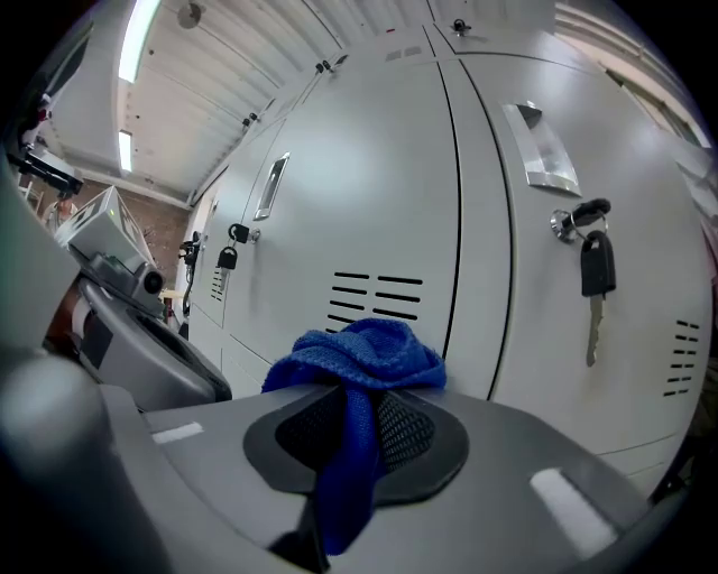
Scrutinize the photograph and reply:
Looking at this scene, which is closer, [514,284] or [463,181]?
[514,284]

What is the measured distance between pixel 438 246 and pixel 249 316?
25.4 cm

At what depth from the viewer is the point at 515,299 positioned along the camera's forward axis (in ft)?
0.283

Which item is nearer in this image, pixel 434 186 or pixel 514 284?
pixel 514 284

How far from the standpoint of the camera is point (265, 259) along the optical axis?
21.5 centimetres

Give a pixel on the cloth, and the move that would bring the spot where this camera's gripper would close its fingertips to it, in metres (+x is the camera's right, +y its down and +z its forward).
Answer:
(360, 353), offset (0.008, -0.016, -0.014)

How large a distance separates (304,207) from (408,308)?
0.166 metres

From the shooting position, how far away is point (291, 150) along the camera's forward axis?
0.233 m

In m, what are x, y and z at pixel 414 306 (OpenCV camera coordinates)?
(0.040, 0.013, 0.119)

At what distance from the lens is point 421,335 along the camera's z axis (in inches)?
4.50

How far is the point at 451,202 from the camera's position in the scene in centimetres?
11.2

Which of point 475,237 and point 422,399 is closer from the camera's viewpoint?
point 422,399

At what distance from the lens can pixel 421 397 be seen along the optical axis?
0.231ft

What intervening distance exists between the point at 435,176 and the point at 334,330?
159 mm

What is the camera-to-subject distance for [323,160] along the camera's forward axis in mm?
187

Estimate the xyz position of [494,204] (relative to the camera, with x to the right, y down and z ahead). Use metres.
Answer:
(0.098, -0.061, 0.097)

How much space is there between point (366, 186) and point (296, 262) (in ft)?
0.358

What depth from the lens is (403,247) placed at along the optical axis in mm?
128
